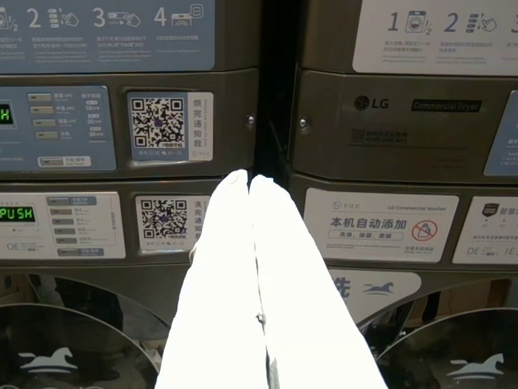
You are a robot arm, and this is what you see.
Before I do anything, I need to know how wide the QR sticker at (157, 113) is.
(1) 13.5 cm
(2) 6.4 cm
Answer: 2
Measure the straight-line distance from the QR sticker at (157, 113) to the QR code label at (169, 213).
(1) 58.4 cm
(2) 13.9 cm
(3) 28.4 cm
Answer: 2
